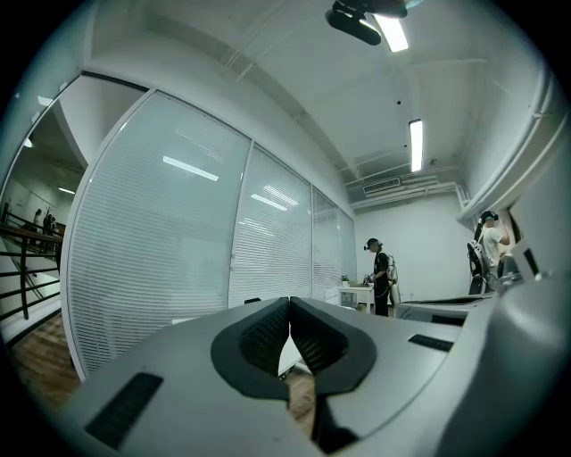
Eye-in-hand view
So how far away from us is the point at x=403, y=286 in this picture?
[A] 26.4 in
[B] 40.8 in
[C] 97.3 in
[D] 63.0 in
[C]
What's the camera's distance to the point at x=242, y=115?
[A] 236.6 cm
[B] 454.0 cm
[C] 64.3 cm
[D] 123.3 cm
[D]
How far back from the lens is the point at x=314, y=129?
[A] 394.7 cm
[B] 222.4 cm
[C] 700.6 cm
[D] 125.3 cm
[B]
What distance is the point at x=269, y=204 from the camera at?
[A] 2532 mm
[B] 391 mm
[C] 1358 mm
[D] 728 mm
[C]
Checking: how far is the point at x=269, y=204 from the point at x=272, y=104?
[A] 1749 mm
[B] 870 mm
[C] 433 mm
[A]
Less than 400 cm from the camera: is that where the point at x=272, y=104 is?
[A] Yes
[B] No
[A]
